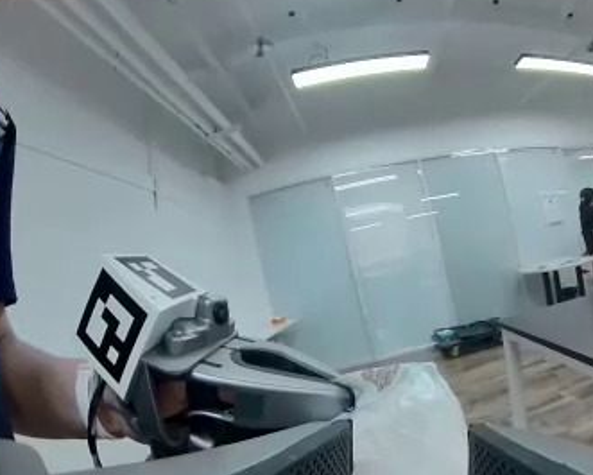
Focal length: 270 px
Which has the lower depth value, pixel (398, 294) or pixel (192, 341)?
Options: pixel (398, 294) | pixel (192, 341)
pixel (192, 341)
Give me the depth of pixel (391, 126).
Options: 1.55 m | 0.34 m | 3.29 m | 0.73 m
3.29 m
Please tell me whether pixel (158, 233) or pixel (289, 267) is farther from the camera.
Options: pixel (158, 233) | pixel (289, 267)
pixel (289, 267)
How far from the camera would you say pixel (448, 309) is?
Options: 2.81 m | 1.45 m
2.81 m
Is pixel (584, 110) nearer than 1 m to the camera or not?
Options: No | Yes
No
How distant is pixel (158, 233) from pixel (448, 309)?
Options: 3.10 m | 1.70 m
3.10 m
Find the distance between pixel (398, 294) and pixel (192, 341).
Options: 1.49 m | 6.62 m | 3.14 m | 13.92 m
3.14 m
